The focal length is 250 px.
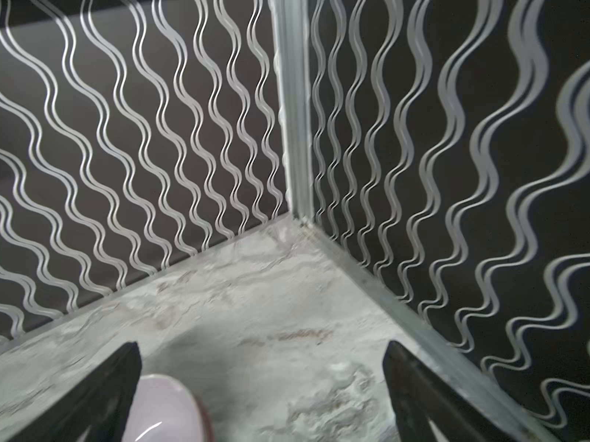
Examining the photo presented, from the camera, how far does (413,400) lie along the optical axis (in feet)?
0.279

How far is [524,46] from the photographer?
19.3 cm

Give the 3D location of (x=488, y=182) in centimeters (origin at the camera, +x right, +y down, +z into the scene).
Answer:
(17.0, -3.3, 24.7)

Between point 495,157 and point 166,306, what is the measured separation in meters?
0.436

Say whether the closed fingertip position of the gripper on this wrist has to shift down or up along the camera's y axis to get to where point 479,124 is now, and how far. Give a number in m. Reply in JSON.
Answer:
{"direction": "up", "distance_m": 0.126}

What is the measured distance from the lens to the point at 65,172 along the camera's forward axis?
0.309 m

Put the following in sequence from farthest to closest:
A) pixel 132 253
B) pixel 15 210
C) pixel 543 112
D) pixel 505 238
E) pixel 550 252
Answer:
pixel 132 253
pixel 15 210
pixel 505 238
pixel 550 252
pixel 543 112

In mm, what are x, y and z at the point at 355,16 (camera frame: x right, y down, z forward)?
(67, -220, 290)

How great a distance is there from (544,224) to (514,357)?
0.151 meters

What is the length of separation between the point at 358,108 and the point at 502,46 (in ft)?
0.506

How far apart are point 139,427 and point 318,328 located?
0.732ft

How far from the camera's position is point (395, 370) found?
9.4 centimetres

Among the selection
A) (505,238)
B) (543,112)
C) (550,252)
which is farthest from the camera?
(505,238)

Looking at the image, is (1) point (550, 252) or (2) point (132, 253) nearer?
(1) point (550, 252)

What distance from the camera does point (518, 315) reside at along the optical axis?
0.273 metres

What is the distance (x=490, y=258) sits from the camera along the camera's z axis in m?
0.273

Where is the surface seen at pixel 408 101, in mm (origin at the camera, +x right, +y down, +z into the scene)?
(117, -120, 279)

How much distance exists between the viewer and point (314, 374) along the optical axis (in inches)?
11.84

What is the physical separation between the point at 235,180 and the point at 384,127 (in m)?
0.266

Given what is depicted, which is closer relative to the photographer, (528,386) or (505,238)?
(505,238)

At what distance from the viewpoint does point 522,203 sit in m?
0.233

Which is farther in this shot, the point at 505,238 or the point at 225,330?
the point at 225,330

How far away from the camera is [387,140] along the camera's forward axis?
12.64 inches

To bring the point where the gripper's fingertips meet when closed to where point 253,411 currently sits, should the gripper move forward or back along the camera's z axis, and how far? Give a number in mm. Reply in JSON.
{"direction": "forward", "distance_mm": 178}

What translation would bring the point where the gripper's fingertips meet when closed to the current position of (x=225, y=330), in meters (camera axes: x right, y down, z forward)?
(-0.085, 0.096, 0.247)

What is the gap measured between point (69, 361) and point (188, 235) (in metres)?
0.242

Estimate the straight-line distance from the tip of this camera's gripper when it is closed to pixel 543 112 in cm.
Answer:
24.6
